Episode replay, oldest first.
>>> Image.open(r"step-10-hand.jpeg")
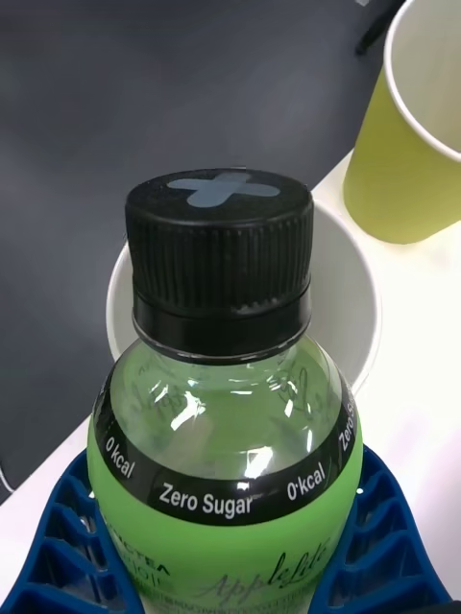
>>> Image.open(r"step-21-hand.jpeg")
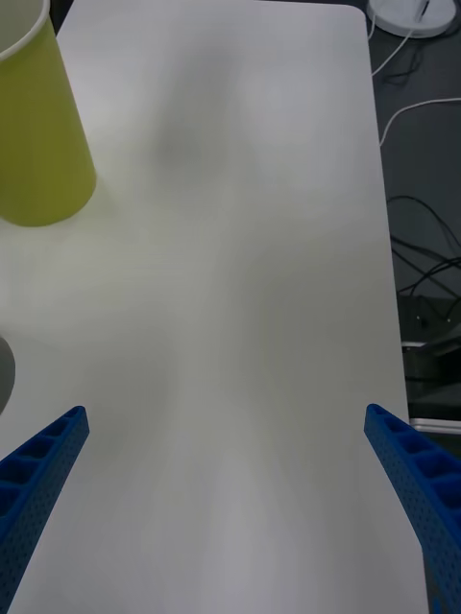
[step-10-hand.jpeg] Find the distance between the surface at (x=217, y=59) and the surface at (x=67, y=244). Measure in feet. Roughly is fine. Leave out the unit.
3
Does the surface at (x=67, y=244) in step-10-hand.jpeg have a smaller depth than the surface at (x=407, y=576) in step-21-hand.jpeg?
nope
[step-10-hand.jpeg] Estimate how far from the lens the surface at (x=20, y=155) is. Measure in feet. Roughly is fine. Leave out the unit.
5
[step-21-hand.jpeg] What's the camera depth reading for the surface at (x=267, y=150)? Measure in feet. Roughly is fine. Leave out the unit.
2
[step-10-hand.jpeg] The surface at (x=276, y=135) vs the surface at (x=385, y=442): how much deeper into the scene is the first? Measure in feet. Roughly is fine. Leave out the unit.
3
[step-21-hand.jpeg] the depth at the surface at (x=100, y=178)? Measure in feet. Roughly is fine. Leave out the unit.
2
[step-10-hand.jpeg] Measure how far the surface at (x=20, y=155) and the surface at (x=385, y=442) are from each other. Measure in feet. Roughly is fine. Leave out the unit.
5
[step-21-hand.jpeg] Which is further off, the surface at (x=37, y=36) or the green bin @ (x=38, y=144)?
green bin @ (x=38, y=144)
